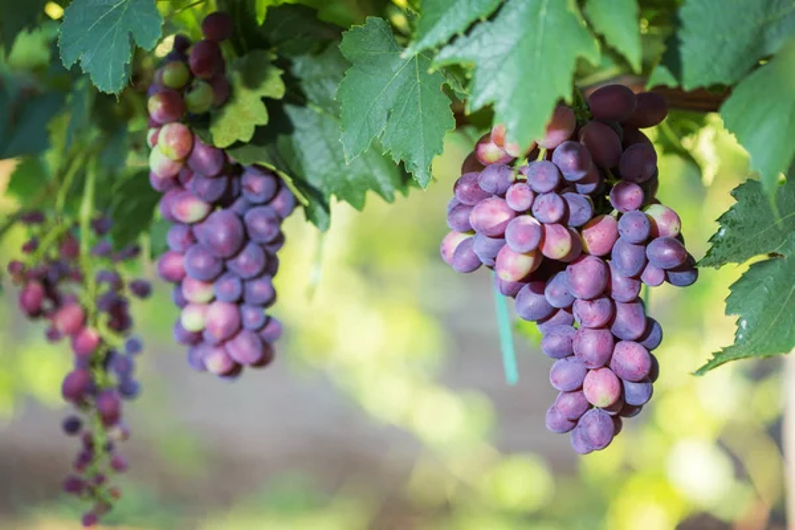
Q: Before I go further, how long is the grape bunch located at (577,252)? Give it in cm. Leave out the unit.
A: 16.9
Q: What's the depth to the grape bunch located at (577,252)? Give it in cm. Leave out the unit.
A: 67.3
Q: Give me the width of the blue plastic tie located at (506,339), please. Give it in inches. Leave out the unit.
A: 0.3
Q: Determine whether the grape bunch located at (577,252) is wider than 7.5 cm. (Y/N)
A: Y
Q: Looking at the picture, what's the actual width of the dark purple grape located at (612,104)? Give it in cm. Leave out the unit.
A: 1.8
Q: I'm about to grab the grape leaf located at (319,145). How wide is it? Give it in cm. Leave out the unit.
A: 9.5
